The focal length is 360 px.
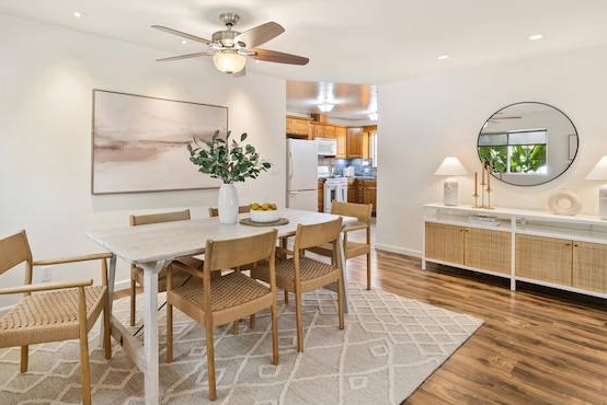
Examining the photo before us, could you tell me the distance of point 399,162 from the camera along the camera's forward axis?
4917 millimetres

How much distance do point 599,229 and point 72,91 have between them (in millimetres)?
4951

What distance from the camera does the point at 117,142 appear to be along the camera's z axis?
3.36 metres

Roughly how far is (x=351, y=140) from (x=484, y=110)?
15.9ft

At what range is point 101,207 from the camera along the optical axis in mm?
3332

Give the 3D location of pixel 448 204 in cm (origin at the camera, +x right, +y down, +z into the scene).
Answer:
(167, 2, 410)

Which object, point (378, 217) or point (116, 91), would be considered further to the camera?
point (378, 217)

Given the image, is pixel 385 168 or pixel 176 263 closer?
pixel 176 263

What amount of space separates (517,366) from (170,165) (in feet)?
11.2

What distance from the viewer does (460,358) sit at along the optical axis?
89.5 inches

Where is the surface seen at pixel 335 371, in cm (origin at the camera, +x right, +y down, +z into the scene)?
(19, 100, 211)

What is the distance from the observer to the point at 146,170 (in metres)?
3.56

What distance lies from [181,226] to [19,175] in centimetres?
148

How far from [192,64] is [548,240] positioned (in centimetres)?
395

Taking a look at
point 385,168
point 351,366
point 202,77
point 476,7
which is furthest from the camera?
point 385,168

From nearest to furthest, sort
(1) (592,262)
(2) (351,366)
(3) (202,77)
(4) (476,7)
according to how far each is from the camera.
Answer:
(2) (351,366) → (4) (476,7) → (1) (592,262) → (3) (202,77)

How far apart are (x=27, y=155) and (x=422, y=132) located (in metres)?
4.20

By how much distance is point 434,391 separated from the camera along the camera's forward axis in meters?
1.94

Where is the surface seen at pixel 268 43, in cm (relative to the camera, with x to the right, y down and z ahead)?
(-32, -149, 334)

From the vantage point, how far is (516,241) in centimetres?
348

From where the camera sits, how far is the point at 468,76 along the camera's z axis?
4.19 metres

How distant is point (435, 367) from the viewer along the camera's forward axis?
2.16 metres

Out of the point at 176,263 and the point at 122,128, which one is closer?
the point at 176,263
